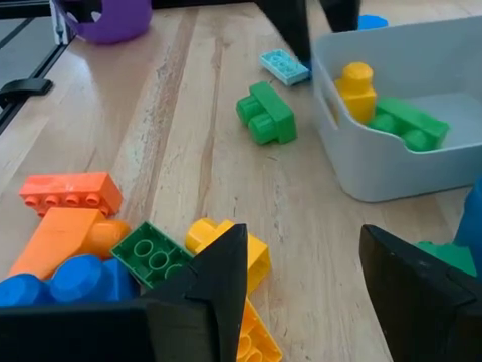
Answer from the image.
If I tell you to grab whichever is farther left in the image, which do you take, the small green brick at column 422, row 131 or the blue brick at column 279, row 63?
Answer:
The blue brick.
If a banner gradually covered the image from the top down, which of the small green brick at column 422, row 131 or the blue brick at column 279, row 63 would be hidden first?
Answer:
The blue brick.
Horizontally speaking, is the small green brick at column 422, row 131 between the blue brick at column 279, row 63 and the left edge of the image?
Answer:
No.
